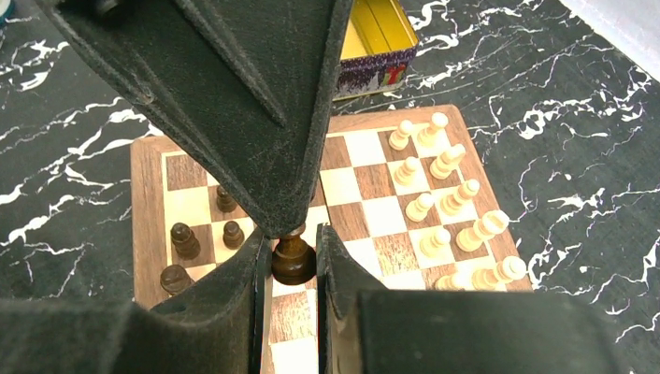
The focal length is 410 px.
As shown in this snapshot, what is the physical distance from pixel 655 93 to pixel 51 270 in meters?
0.616

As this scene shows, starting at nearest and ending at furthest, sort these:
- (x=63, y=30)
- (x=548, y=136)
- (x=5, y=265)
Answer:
(x=63, y=30) → (x=5, y=265) → (x=548, y=136)

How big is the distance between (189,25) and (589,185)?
41.5 centimetres

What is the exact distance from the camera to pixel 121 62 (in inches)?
3.33

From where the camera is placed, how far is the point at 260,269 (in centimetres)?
10.3

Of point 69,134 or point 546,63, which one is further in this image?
point 546,63

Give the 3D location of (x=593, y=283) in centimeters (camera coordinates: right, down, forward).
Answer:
(22.3, 8.2, 34.8)

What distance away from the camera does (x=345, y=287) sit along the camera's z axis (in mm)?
85

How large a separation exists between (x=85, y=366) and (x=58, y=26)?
0.233ft

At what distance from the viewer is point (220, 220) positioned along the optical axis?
29.7 cm

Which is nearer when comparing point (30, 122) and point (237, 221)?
point (237, 221)

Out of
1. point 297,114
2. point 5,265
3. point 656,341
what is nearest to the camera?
point 297,114

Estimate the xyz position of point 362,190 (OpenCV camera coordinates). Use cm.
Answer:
(2.5, 0.3, 32.5)

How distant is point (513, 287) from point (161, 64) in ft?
0.978

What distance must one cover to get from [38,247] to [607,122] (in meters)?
0.539

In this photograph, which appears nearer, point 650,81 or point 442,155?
point 442,155

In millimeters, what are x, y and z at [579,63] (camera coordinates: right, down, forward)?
(282, -140, 464)

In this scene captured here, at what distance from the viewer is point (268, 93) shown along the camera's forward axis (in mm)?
97

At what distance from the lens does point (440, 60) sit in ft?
1.424

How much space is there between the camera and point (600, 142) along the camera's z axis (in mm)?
418

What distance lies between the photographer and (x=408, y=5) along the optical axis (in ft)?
1.521

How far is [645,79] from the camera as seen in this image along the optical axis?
1.535 ft

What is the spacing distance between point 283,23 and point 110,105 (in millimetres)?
324
